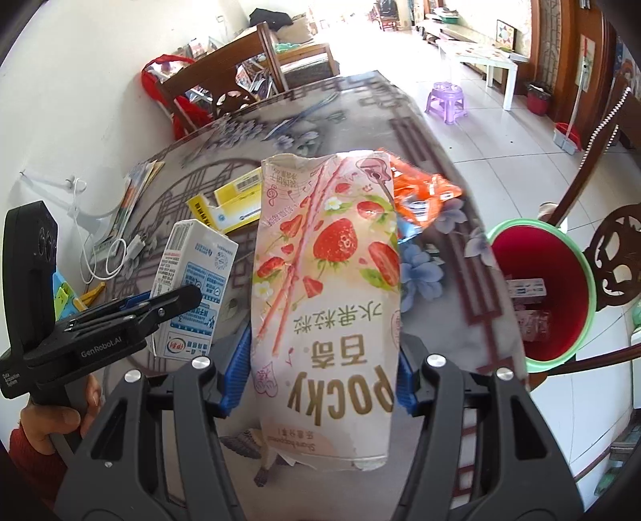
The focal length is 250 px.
is the camera less than 1.8 in away from the pink strawberry-print Pocky box at (x=327, y=305) -> no
does the spot at pixel (x=213, y=360) sit further than 2 in away from the lens -> yes
Please tell me the depth of the spot at pixel (x=227, y=185) as seen from the camera. -> 13.9 in
I want to know how far the pink strawberry-print Pocky box at (x=327, y=305) is from the spot at pixel (x=188, y=299). -> 4.6 in
